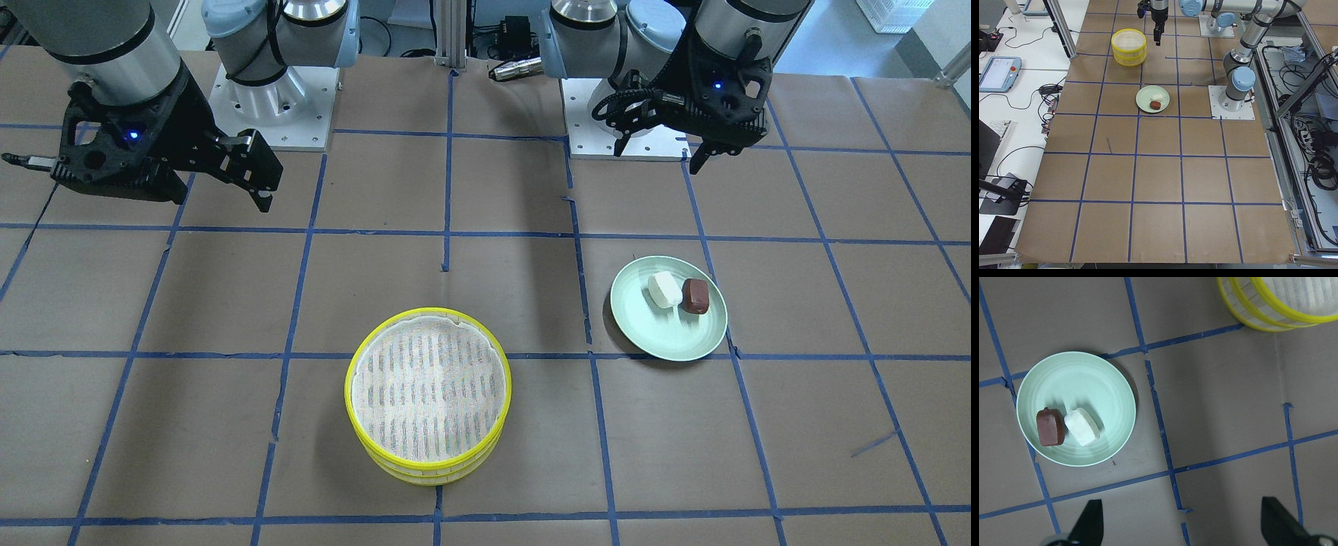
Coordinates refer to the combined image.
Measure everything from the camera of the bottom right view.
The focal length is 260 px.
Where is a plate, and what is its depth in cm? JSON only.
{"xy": [1075, 378], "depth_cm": 45.4}
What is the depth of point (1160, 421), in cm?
48.3
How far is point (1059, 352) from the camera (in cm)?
44.9
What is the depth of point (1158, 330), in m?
0.455
